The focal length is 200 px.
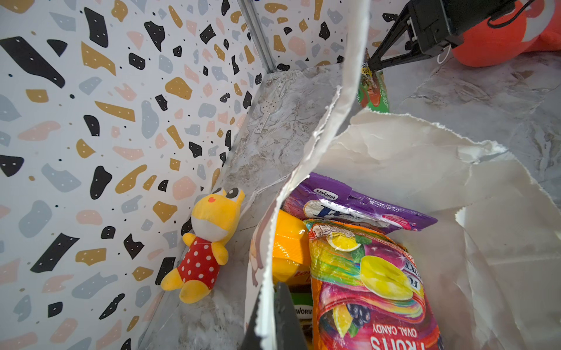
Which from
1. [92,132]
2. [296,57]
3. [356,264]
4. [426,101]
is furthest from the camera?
[296,57]

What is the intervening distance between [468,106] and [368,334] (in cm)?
44.5

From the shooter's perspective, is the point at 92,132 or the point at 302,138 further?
the point at 302,138

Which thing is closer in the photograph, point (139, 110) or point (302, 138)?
point (139, 110)

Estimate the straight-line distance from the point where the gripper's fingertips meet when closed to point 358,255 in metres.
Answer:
0.098

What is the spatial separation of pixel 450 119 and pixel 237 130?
510 mm

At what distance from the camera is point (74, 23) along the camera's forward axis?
280 millimetres

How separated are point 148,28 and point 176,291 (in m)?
0.484

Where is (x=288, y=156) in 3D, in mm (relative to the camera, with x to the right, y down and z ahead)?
(27, -63, 470)

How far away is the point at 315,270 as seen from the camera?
6.27 inches

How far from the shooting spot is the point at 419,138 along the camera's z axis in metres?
0.129

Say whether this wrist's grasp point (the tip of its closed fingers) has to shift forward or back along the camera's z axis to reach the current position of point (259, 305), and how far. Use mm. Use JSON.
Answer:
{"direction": "back", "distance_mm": 23}

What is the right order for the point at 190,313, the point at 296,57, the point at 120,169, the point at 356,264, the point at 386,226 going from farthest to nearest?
the point at 296,57 > the point at 190,313 > the point at 120,169 > the point at 386,226 > the point at 356,264

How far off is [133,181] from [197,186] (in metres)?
0.149

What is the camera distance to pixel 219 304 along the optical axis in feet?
1.202

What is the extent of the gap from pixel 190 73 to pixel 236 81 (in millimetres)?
161

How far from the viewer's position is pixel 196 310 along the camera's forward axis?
376 mm

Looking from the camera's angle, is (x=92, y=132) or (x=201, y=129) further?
(x=201, y=129)

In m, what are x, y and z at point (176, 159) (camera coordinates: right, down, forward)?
(-0.225, -0.053, 0.440)

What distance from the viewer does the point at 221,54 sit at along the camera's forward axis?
52.0 centimetres

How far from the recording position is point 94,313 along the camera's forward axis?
333 mm

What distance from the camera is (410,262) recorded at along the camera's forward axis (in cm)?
17.5

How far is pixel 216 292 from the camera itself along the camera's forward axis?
0.378 metres

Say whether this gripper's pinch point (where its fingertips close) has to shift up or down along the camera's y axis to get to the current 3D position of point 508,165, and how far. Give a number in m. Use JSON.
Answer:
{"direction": "up", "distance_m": 0.063}

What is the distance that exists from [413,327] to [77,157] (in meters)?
0.453

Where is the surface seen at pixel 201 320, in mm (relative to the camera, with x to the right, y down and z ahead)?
(-140, 236, 364)

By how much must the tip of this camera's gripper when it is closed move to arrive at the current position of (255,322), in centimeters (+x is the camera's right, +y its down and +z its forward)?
(-0.7, -0.6, -2.5)
